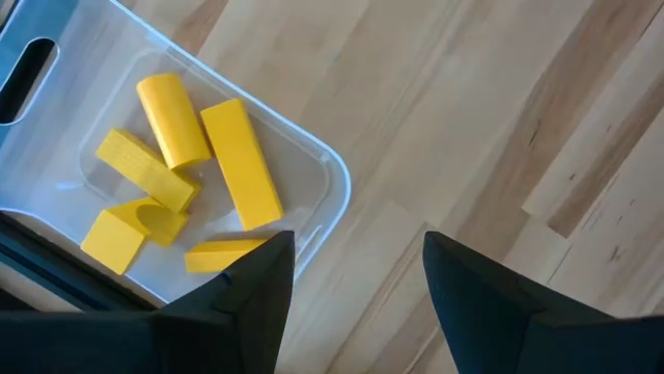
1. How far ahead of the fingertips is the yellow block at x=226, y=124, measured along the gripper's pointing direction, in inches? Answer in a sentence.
Depth-wise, along the approach, the yellow block at x=226, y=124 lies in front of the fingers by 5.5 inches.
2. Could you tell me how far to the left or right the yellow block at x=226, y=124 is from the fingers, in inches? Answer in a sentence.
The side offset from the fingertips to the yellow block at x=226, y=124 works out to 3.4 inches left.
